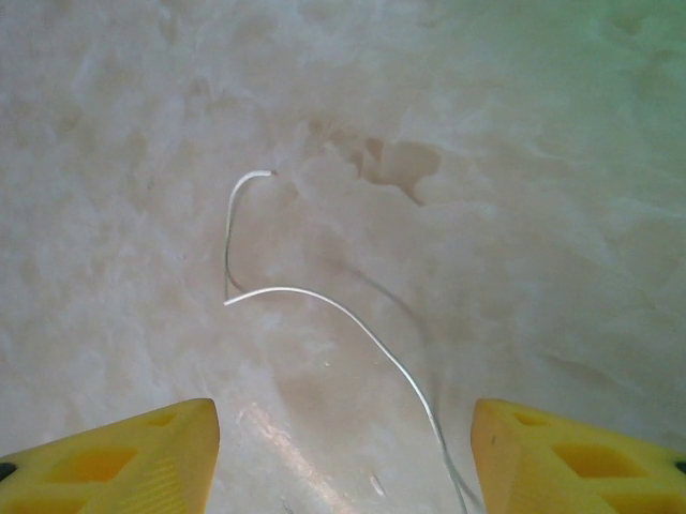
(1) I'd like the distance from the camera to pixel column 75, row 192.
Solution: 283 mm
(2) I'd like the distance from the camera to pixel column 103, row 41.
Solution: 315 mm
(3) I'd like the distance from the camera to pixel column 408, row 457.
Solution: 164 mm
